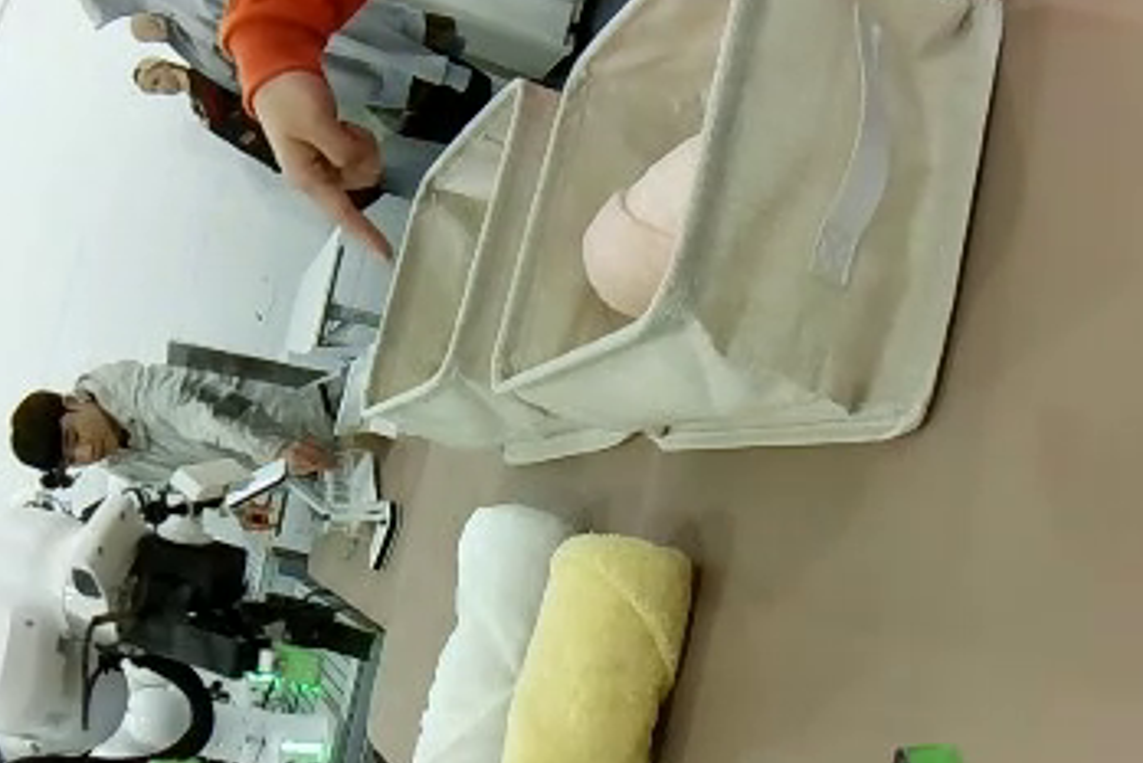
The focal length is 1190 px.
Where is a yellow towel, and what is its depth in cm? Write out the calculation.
Position in the image: (604, 653)
Opposite edges: (511, 717), (648, 749)
Apparent size = sqrt((648 - 511)^2 + (749 - 717)^2) = 141 px
Physical size: about 7.6 cm
Depth = focal length * physical size / apparent size = 1190 * 7.6 / 141 = 64.1 cm
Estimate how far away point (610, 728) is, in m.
0.61
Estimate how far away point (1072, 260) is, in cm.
42.2
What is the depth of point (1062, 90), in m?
0.45
